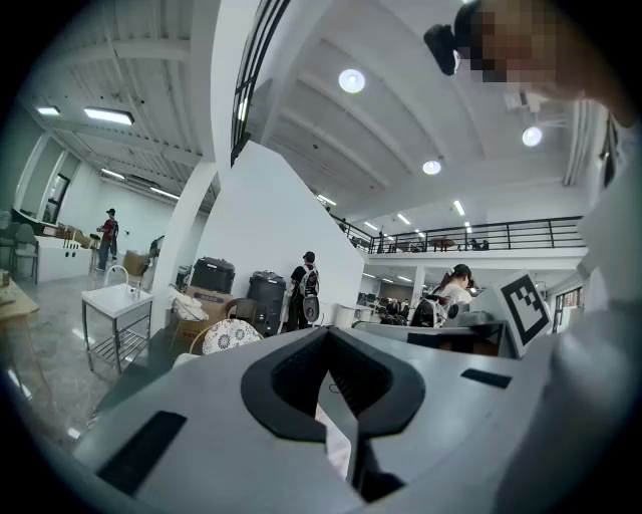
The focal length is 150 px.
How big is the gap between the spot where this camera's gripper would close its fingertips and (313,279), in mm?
2414

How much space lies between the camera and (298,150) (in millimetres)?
5451

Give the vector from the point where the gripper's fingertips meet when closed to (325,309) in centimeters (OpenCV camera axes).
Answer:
(3.9, 124.4, 338.5)

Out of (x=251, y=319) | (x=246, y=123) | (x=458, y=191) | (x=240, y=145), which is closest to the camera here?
(x=251, y=319)

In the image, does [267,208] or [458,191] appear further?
[458,191]

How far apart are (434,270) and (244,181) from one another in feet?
19.730

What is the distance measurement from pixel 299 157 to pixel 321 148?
1160 millimetres

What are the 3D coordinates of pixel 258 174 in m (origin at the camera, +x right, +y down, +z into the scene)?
(-1.335, -1.668, 2.746)

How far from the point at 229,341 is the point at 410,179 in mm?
7422

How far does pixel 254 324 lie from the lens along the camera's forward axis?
1.908 meters

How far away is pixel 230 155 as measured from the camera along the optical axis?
6.504ft

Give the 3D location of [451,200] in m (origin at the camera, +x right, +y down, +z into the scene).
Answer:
(4.915, -2.119, 4.591)

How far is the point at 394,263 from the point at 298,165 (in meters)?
5.948

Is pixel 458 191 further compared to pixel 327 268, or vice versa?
pixel 458 191

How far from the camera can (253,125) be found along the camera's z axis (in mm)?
3678

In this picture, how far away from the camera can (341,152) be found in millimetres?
5113

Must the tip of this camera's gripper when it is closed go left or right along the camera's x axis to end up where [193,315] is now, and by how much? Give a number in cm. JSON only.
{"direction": "left", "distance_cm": 123.7}

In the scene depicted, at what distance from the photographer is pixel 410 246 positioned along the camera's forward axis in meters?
5.516

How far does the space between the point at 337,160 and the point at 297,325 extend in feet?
20.016

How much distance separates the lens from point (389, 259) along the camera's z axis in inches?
224.07

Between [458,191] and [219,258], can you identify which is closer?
[219,258]

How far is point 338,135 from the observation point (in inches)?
176.40

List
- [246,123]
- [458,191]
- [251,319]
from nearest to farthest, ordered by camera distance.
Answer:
[251,319] < [246,123] < [458,191]

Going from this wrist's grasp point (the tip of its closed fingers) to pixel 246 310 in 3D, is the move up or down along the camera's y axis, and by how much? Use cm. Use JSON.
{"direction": "down", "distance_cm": 69.7}

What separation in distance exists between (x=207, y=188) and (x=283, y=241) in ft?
5.495

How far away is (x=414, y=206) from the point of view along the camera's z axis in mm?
5613

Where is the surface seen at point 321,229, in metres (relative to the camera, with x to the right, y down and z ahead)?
(-0.048, -0.616, 3.529)
